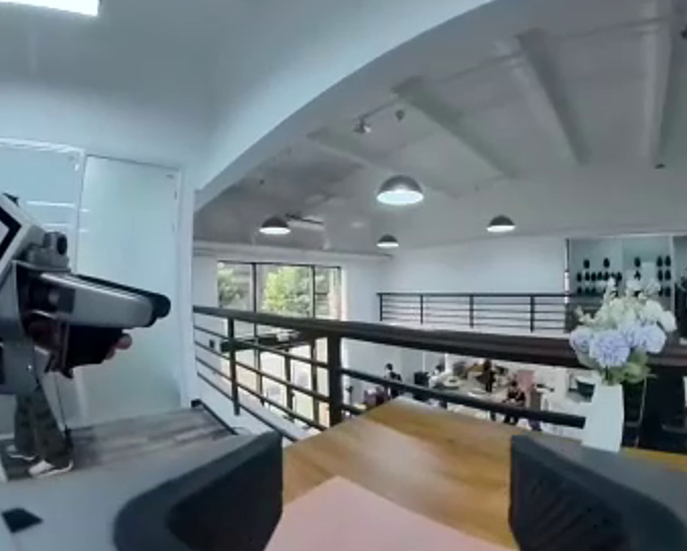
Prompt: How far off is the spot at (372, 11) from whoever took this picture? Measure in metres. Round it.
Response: about 1.2 m

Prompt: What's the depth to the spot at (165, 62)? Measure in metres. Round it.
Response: about 2.6 m

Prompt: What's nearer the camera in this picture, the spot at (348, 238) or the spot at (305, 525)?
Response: the spot at (305, 525)

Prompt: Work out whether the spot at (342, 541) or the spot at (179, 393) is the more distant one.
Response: the spot at (179, 393)

